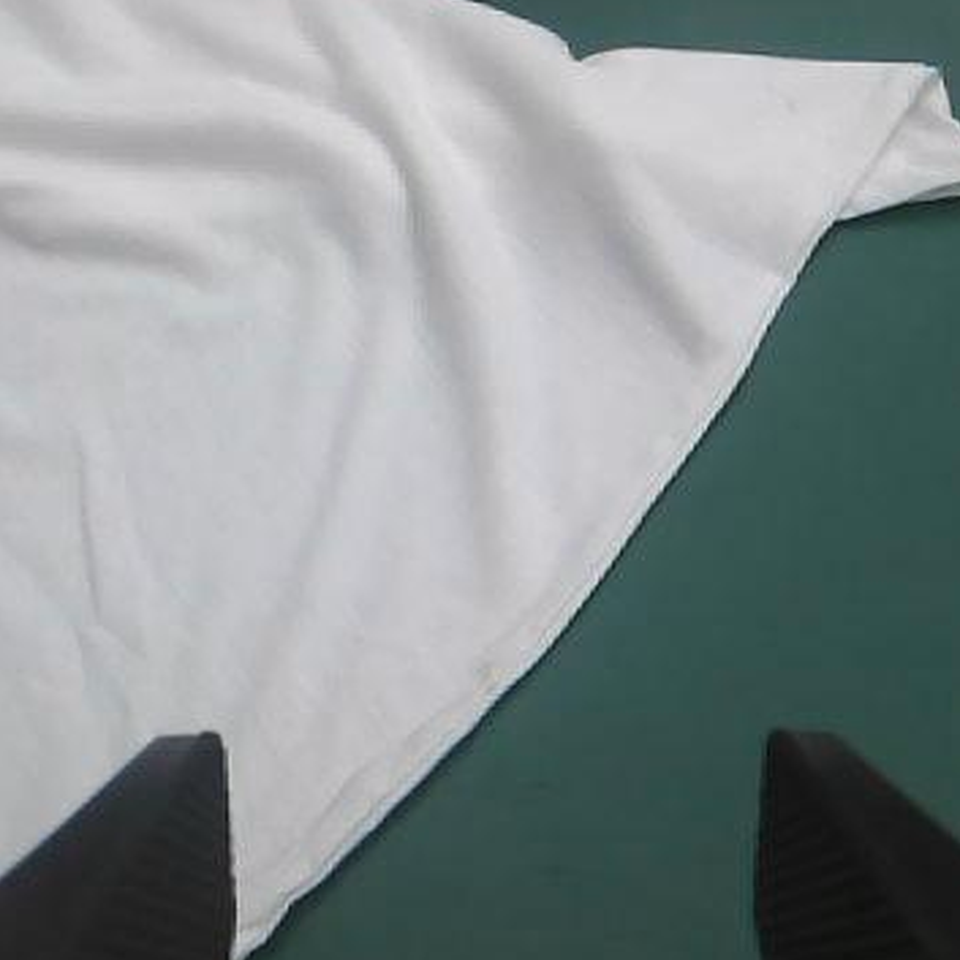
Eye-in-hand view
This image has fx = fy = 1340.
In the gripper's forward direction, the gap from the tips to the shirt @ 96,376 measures 29.1 centimetres.
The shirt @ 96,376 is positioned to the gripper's left.
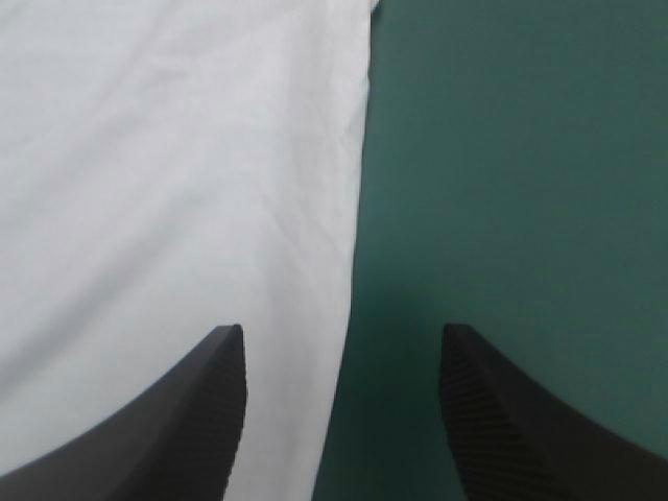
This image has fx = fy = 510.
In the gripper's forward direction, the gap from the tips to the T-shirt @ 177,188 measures 8.3 centimetres.
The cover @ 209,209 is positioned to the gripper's left.
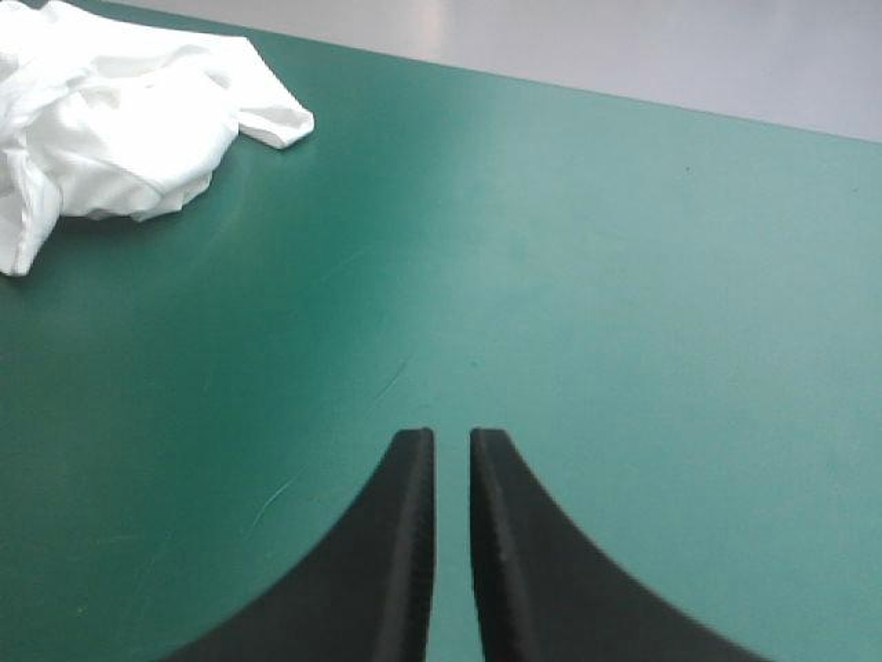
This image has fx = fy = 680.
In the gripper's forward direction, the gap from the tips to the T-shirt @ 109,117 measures 29.0 centimetres.
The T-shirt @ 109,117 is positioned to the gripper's left.
